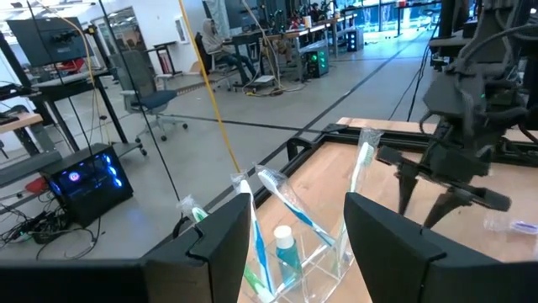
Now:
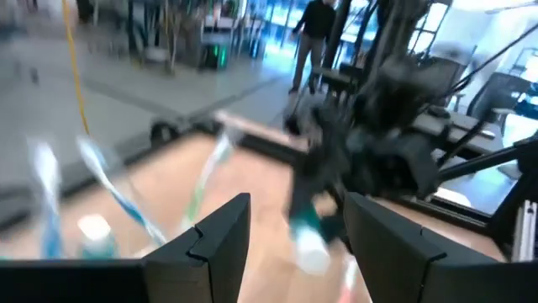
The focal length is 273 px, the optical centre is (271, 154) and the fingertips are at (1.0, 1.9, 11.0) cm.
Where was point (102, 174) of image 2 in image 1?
[276, 189]
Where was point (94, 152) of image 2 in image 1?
[266, 173]
